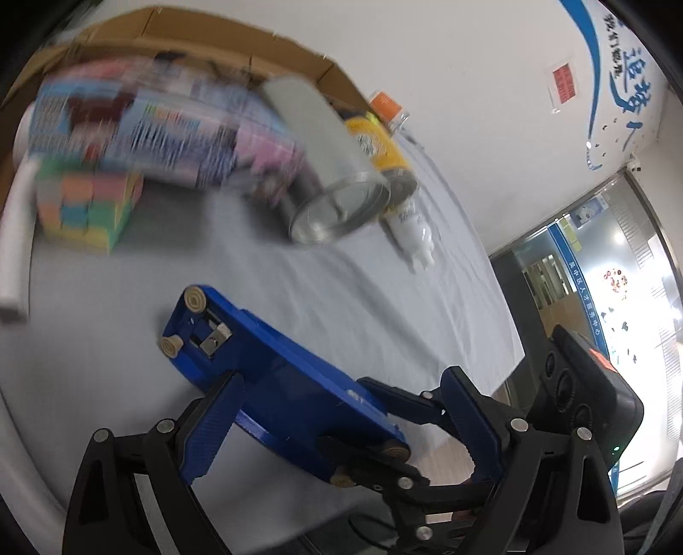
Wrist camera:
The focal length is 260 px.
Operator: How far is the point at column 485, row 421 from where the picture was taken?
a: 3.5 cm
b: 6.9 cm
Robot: b
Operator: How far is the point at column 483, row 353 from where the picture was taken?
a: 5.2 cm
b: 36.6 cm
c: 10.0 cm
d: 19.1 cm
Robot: b
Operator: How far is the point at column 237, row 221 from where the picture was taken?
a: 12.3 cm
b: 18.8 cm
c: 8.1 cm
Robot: b
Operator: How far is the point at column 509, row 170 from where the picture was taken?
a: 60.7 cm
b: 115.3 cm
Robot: b
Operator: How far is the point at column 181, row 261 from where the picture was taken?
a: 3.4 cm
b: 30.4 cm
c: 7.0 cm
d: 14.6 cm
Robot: d
